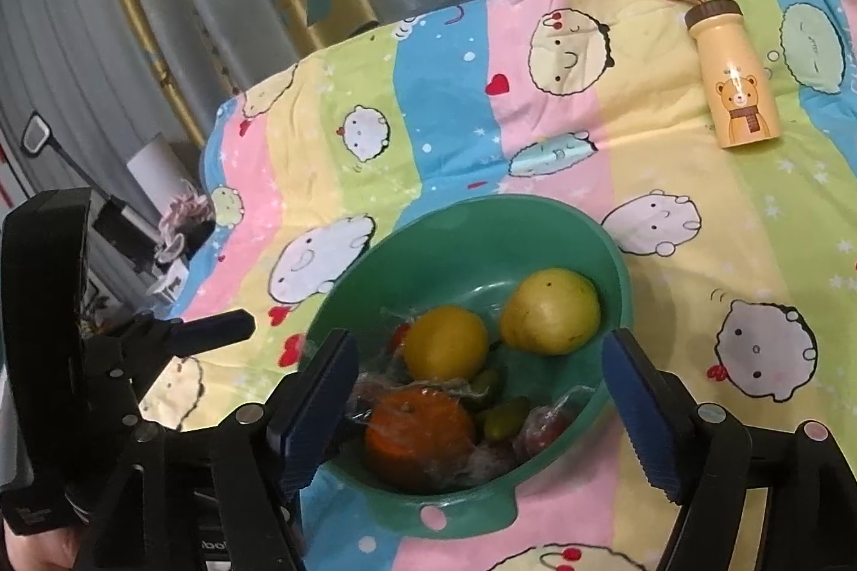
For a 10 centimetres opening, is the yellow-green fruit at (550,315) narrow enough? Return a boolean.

True

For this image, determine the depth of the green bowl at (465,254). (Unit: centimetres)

Around 30.1 centimetres.

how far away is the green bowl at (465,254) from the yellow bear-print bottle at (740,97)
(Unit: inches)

Around 11.0 inches.

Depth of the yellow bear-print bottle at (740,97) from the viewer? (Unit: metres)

0.286 metres.

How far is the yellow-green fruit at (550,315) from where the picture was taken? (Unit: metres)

Looks like 0.224 metres.

